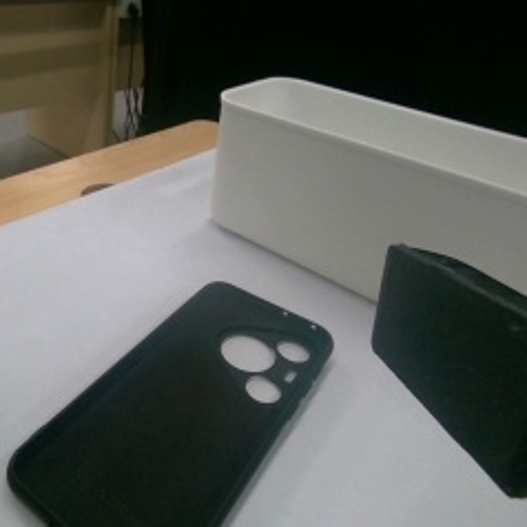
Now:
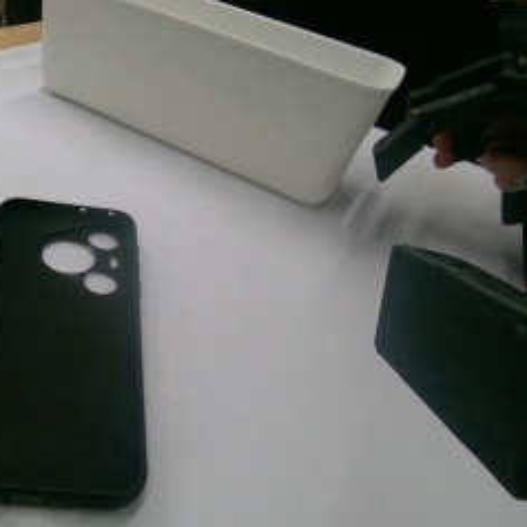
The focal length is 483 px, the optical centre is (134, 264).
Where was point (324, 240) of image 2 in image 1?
out of view
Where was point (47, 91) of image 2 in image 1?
[215, 225]
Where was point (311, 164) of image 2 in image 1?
out of view
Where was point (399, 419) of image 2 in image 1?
out of view
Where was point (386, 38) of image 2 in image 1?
out of view
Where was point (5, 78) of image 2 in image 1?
[166, 209]
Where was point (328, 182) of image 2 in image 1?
out of view
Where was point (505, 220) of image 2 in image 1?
out of view
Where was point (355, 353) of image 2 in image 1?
out of view
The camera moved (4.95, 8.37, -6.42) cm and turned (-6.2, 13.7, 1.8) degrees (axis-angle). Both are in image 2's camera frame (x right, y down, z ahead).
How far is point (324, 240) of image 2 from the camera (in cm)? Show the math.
In image 1: out of view, so can't triangulate
Depth by eye ≈ 32.8 cm
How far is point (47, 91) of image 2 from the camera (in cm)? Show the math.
In image 1: (215, 225)
Lens distortion: small
Without the rotation = (215, 225) rotated by (6.2, -13.7, -1.8) degrees = (97, 171)
Disparity in y = 171 - 91 = 80 px
Pixels from centre = 171 - 264 = -93 px
Depth = (focal length · move down - pixels from centre · move ahead) / disparity = (483 · 8.37 - (-93) · (-6.42)) / 80 = (4042.71 - 597.06) / 80 = 3445.65 / 80 = 43.1 cm
